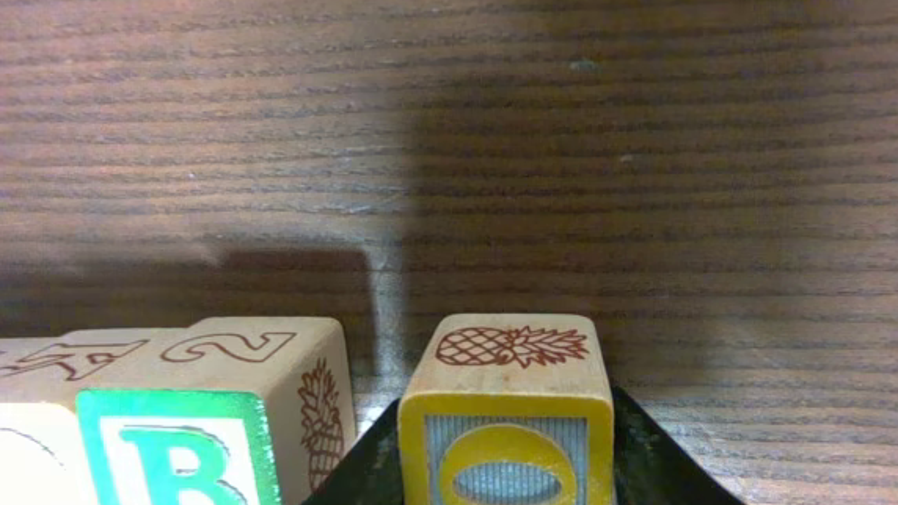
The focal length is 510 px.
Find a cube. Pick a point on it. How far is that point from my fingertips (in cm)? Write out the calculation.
Where the fingertips would meet: pixel (496, 440), depth ≈ 9.5 cm
Cube: pixel (507, 406), depth ≈ 7.3 cm
Ahead = object depth - fingertip depth = 7.3 - 9.5 = -2.2 cm
Right of the fingertips ≈ 0.2 cm
Down from the fingertips ≈ -1.3 cm
Distance = √(ahead² + right² + down²) = √((-2.2)² + 0.2² + (-1.3)²) = 2.6 cm
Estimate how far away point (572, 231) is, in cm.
9.2
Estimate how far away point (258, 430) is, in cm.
7.3
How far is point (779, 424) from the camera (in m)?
0.097
